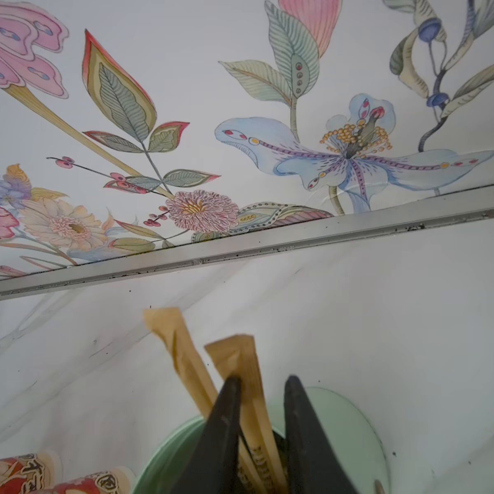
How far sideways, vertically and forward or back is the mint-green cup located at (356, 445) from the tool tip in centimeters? 7.6 cm to the right / 15.1 cm down / 6.7 cm forward
